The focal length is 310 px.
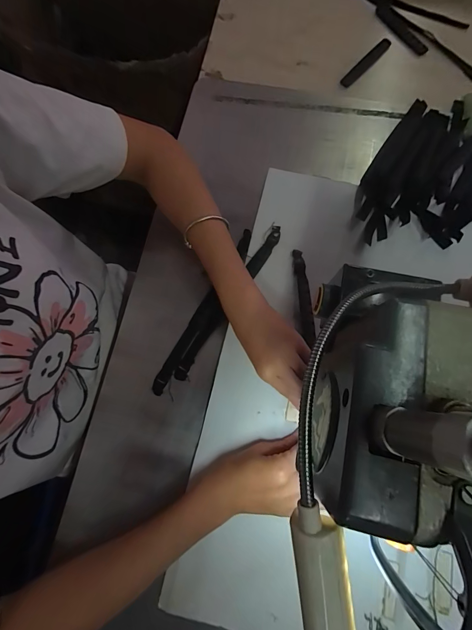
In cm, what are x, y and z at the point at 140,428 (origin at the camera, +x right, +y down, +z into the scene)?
(-11.0, 13.1, 35.5)

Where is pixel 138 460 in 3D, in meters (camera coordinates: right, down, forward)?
(-0.110, 0.162, 0.343)

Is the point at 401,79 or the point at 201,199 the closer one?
the point at 201,199

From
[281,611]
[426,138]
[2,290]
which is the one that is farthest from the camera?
[426,138]

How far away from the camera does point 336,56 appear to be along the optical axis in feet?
1.608

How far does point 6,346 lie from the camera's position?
24.4 centimetres

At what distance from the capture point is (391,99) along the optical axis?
462mm

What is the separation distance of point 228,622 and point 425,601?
19.5cm

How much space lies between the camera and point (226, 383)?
1.205ft

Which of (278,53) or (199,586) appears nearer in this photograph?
(199,586)

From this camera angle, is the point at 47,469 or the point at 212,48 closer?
the point at 47,469

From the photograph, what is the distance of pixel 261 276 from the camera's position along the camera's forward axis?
0.390 metres

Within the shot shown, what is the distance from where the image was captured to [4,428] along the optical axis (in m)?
0.259

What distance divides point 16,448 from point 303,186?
45.7cm

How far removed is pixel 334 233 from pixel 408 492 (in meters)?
0.344

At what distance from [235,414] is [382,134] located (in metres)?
0.445

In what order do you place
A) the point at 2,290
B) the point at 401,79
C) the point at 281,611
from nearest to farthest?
1. the point at 2,290
2. the point at 281,611
3. the point at 401,79

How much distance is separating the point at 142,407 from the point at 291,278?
24.2 cm

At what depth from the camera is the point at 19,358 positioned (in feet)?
0.824

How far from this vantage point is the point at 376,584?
0.305m

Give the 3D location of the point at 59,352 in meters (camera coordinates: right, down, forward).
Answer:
(-0.177, 0.038, 0.309)

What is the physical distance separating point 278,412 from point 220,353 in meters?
0.097

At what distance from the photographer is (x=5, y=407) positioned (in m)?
0.249
